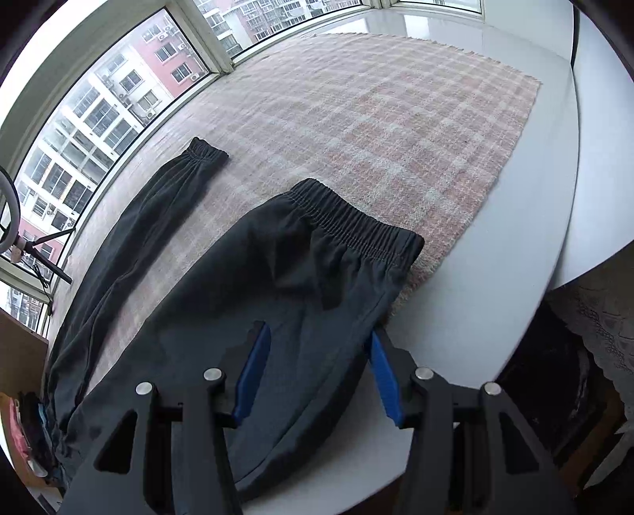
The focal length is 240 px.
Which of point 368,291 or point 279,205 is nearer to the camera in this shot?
point 368,291

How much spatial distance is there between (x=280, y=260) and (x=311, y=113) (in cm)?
25.5

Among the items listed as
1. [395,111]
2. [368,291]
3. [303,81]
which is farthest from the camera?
[303,81]

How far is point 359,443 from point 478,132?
35.9 centimetres

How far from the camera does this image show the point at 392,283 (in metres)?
0.156

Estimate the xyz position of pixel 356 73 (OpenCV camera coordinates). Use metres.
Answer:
(0.069, -0.347, 0.342)

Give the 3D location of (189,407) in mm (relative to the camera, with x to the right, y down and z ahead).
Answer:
(-39, 44, 57)

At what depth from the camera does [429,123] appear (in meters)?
0.250

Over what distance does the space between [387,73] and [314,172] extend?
0.273 meters

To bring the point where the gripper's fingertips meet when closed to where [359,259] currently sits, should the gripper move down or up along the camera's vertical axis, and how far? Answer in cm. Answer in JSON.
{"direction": "up", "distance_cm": 3.9}

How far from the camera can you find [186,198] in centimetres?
31.1

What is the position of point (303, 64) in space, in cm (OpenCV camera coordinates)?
(-3.4, -45.4, 41.7)

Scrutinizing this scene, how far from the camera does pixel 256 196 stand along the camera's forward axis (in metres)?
0.276

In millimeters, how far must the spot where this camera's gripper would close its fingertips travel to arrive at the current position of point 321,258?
69

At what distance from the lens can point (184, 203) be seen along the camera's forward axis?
0.309 m

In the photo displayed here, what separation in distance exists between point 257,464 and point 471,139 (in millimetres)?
398

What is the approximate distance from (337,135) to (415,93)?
152 millimetres

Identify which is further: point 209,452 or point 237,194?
point 237,194

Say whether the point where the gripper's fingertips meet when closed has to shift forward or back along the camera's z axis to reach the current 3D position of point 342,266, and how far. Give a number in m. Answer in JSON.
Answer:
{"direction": "forward", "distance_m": 0.053}

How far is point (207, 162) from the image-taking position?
32.6cm

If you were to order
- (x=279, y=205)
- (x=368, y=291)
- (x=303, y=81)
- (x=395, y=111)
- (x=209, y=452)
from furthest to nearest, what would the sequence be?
(x=303, y=81), (x=395, y=111), (x=279, y=205), (x=368, y=291), (x=209, y=452)

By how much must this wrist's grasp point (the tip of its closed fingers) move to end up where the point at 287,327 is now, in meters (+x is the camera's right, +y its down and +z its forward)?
(-0.026, 0.015, 0.058)

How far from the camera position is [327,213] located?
197 mm

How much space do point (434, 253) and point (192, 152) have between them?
0.395m

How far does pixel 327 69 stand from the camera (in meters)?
0.375

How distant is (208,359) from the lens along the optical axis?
19.1cm
